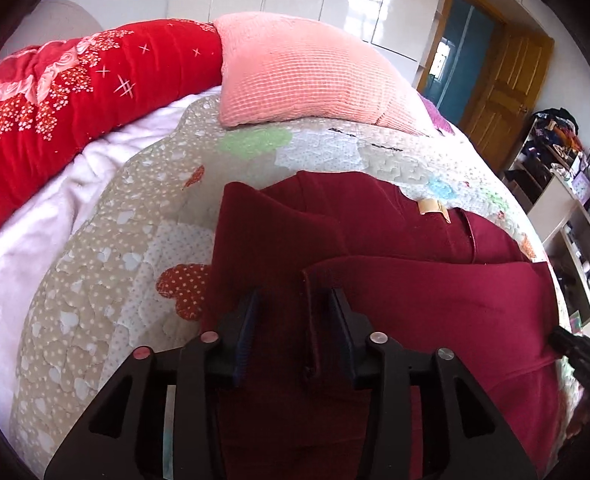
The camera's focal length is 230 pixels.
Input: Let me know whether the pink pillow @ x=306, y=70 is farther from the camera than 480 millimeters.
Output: no
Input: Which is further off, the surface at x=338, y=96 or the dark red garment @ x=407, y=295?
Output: the surface at x=338, y=96
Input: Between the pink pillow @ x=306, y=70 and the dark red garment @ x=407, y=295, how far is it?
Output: around 293 millimeters
